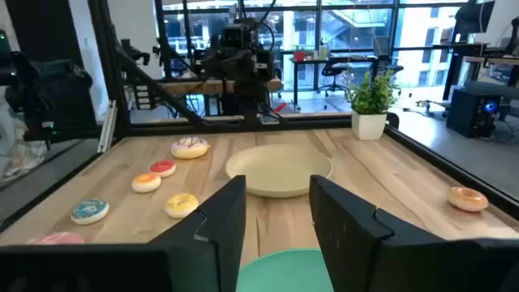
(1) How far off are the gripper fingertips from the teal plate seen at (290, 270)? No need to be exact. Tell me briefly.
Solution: 214 mm away.
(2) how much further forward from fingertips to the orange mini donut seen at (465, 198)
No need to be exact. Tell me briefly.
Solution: Around 241 mm forward.
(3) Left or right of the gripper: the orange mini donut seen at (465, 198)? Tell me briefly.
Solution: Right, judging by the image.
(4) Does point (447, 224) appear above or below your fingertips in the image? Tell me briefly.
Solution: In the image, point (447, 224) is below the fingertips.
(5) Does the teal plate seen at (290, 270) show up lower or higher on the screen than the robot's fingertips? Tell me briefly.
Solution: In the image, the teal plate seen at (290, 270) appears lower than the robot's fingertips.
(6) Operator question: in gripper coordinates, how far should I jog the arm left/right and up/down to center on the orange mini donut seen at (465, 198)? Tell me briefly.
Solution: Move 296 mm right and 152 mm down.
